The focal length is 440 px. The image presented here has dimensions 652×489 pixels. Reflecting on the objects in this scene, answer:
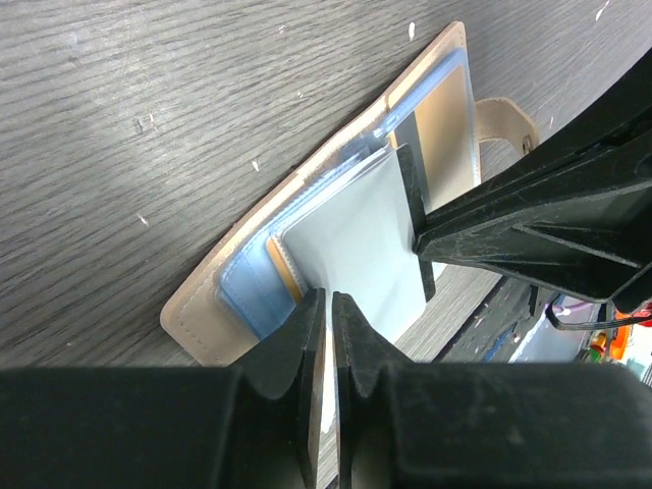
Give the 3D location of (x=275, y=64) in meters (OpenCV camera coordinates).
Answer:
(-0.014, -0.049, 0.119)

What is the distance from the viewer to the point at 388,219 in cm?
16.6

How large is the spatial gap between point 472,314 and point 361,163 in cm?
19.9

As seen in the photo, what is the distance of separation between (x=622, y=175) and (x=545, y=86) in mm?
158

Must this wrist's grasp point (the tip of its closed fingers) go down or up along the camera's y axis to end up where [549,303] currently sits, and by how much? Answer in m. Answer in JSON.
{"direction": "down", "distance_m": 0.041}

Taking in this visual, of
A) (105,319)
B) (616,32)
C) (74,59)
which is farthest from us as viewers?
(616,32)

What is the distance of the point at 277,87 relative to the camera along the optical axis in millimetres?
122

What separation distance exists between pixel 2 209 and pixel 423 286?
161 millimetres

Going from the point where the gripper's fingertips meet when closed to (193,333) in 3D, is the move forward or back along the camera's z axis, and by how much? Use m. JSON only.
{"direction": "back", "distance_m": 0.027}

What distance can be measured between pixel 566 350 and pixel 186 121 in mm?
688

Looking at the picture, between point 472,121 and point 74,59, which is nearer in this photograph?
point 74,59

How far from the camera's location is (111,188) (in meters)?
0.098

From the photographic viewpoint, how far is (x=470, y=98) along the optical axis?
190 millimetres

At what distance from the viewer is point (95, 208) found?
0.316ft

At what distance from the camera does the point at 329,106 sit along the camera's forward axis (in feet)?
0.455

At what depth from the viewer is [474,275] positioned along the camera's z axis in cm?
27.8

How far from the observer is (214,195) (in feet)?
0.387

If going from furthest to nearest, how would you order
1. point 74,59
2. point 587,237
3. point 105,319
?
1. point 587,237
2. point 105,319
3. point 74,59

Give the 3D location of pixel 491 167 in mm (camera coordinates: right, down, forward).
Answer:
(93, -43, 246)

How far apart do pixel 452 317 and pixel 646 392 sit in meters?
0.249

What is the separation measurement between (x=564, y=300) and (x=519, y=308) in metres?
0.137

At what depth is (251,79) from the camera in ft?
0.378

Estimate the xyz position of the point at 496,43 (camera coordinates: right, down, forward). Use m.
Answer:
(0.081, -0.095, 0.206)

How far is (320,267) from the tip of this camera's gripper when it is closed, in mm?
11

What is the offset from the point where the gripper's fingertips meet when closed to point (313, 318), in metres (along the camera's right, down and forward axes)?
(-0.003, 0.001, -0.033)

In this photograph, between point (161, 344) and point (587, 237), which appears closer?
point (161, 344)
